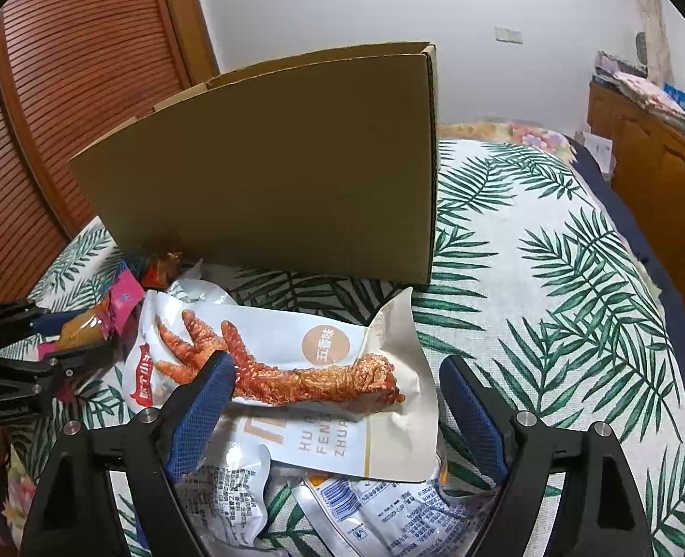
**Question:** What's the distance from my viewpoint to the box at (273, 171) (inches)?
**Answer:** 5.3 in.

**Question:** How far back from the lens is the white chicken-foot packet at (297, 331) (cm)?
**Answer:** 12.1 cm.

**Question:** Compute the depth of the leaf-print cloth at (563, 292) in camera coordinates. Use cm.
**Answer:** 14.6 cm.

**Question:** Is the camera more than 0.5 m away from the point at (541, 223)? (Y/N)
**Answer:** N.

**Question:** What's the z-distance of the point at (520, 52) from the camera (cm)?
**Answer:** 116.5 cm.

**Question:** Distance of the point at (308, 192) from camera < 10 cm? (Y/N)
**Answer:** N.

